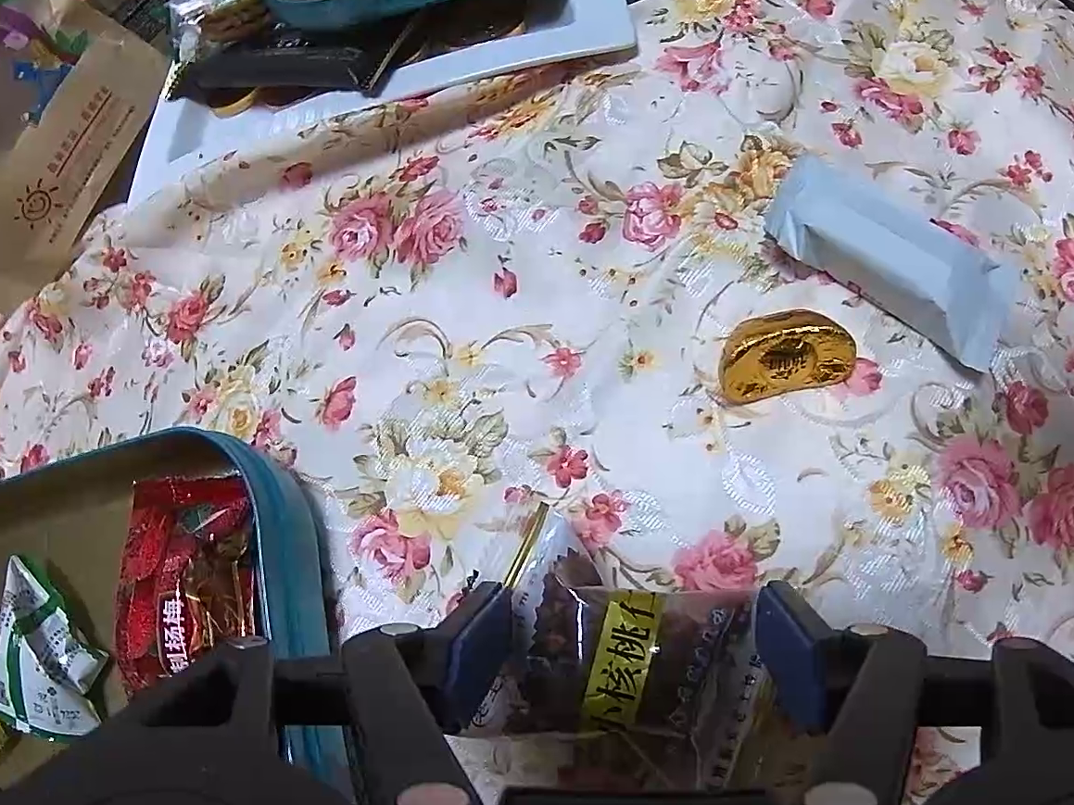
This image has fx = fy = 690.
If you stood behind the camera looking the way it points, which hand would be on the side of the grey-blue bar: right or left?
Right.
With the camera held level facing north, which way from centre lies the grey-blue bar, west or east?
East.
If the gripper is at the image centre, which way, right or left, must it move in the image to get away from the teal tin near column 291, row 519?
Right.
